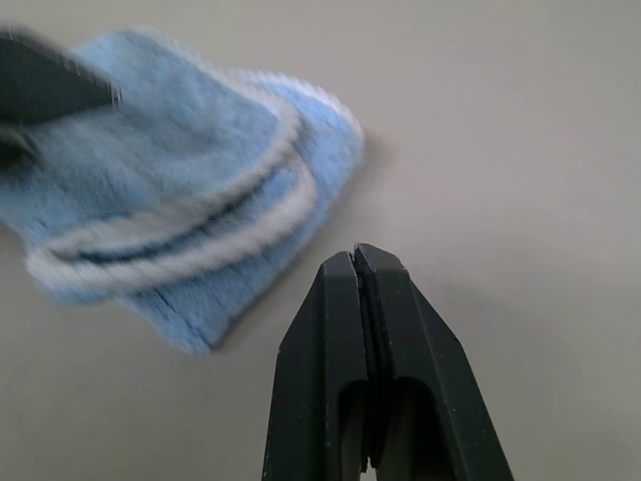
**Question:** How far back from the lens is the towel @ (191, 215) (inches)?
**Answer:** 5.1

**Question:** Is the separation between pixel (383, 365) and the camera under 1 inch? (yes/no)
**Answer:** No

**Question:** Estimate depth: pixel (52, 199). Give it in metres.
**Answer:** 0.141

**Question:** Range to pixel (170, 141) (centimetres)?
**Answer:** 15.7

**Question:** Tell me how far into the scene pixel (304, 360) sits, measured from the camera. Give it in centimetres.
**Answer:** 6.3

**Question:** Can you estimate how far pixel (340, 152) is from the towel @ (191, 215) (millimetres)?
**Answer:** 60

